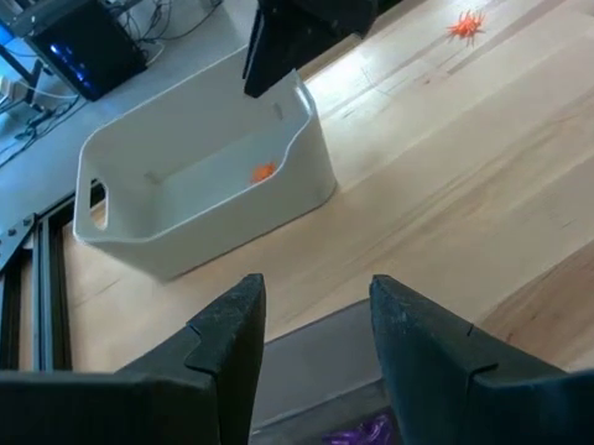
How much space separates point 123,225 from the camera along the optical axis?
13.59 inches

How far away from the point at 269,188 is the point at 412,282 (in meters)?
0.114

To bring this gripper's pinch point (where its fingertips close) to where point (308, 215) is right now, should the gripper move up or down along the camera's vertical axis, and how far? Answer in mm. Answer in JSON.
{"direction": "up", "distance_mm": 25}

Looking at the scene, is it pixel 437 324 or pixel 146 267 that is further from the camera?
pixel 146 267

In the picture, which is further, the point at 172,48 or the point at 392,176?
the point at 172,48

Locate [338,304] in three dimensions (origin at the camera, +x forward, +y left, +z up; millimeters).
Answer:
(266, -27, -54)

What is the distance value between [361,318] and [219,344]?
0.390ft

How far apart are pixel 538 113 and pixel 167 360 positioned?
1.061 ft

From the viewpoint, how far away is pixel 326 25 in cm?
24.8

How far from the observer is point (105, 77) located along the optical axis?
265.9 centimetres

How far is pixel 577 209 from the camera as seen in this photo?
247 mm

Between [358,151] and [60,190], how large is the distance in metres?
2.301

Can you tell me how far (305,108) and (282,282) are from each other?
0.404 ft

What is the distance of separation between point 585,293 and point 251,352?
8.47 inches

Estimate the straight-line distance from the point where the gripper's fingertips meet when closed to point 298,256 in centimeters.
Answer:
18.9

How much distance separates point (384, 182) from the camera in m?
0.310

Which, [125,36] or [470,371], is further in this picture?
[125,36]

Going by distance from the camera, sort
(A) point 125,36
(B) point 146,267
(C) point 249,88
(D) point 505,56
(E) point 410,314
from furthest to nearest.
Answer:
(A) point 125,36, (D) point 505,56, (B) point 146,267, (C) point 249,88, (E) point 410,314

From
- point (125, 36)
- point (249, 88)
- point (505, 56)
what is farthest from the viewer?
point (125, 36)

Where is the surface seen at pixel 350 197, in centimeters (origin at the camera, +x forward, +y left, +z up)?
(31.3, -4.1, 2.0)

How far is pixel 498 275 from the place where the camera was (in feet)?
0.791

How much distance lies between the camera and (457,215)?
273 mm

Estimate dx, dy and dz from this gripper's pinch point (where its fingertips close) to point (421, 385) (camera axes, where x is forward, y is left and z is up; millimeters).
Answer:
(-34, -17, -11)

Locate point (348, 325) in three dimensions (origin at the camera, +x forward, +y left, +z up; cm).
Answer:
(17.7, -2.3, -4.6)

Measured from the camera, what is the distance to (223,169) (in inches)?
15.16

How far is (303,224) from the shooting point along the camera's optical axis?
1.032 feet

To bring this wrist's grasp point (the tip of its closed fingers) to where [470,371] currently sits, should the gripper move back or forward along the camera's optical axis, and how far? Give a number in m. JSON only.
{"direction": "back", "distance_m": 0.049}
